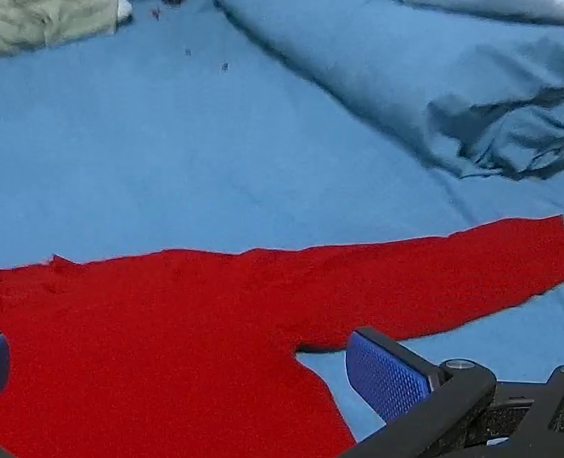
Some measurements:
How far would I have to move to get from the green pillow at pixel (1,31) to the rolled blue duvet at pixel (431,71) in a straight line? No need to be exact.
Approx. 97 cm.

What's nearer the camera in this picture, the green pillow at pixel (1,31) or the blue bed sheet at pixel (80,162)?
The blue bed sheet.

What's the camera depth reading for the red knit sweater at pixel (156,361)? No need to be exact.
Approx. 44 cm.

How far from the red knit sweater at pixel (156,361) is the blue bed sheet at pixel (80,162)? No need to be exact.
Approx. 38 cm.

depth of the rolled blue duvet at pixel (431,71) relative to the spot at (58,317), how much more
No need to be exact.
Approx. 17 cm.

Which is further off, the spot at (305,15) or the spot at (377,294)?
The spot at (305,15).

